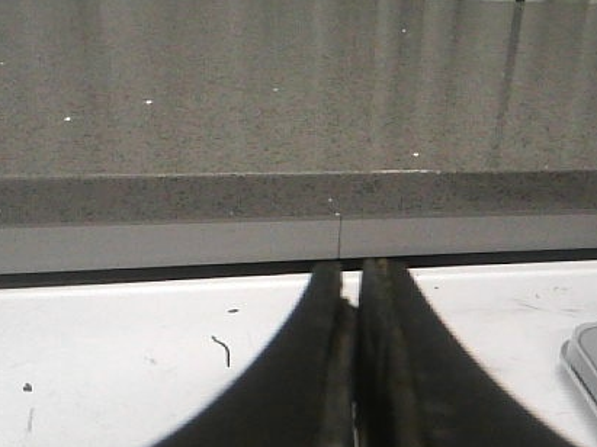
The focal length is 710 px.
> I want to know how far the surface at (478,311) is from the camera. Use centimeters.
56.7cm
> Can you tell if the surface at (103,205) is closer to the camera than the surface at (84,409)?
No
> What's the depth to the surface at (310,225)? Use centimeters.
59.1cm
